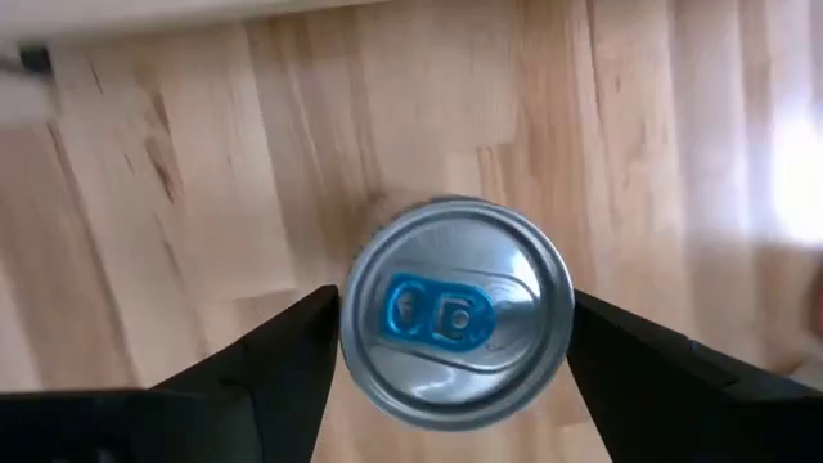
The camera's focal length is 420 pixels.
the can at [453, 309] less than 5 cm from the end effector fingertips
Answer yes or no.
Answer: Yes
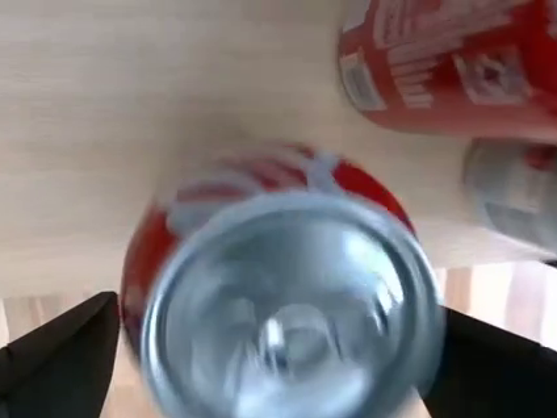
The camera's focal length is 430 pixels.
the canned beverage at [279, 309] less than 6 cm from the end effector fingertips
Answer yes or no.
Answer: Yes
